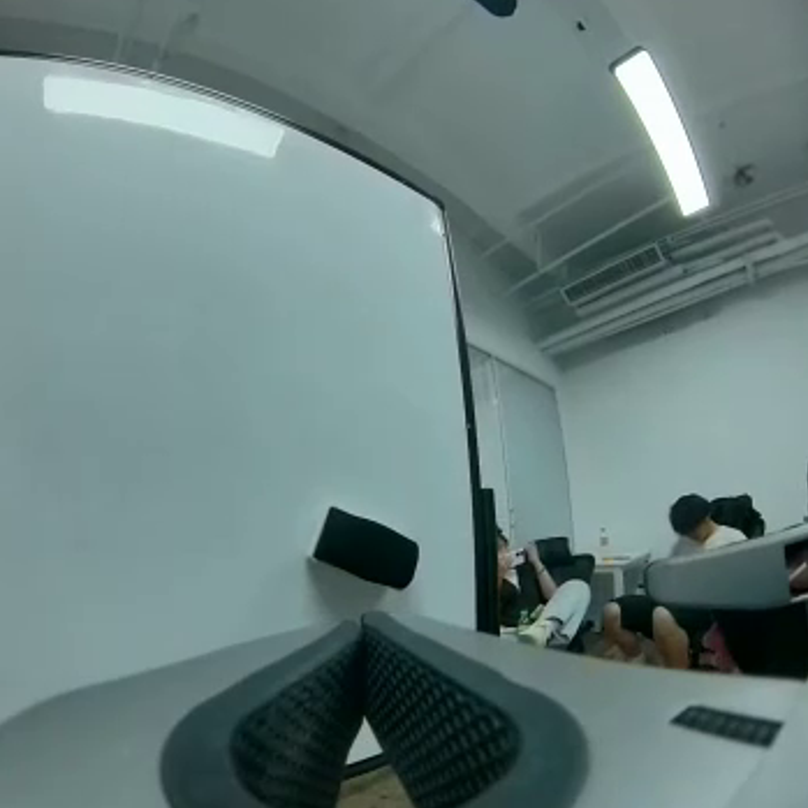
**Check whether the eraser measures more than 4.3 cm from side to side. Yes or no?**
Yes

